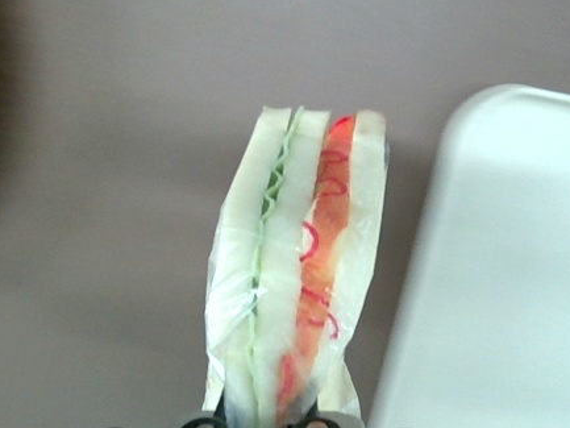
(1) how far away is the sandwich at (299, 258) from the camera in this shot
A: 21.4 cm
B: 13.6 cm
C: 8.6 cm
D: 5.5 cm
Solution: B: 13.6 cm
(2) How long would a straight line from the point at (152, 104) to the sandwich at (299, 258) be?
A: 18.4 cm
B: 11.1 cm
C: 30.5 cm
D: 50.5 cm
Solution: A: 18.4 cm
(3) farther from camera: the point at (275, 311) or the point at (192, 289)?
A: the point at (275, 311)
B: the point at (192, 289)
Solution: B: the point at (192, 289)
(4) Let me know the depth of the point at (325, 103).
A: 15.7 cm
B: 27.8 cm
Solution: B: 27.8 cm
(5) Need to know if the point at (152, 104) is further from the camera than the point at (42, 373).
A: No
B: Yes
Solution: A: No
(6) Tell me how far into the scene the point at (404, 420) sits, measured from the camera.
A: 116.9 cm
B: 76.6 cm
C: 50.1 cm
D: 32.8 cm
Solution: D: 32.8 cm
(7) Estimate the distance from the camera to the point at (360, 269).
A: 25.3 cm
B: 86.4 cm
C: 13.7 cm
D: 46.8 cm
Solution: C: 13.7 cm
(8) Please give distance of the point at (325, 103) from the point at (42, 373).
A: 25.6 cm
B: 12.0 cm
C: 17.6 cm
D: 37.3 cm
Solution: A: 25.6 cm
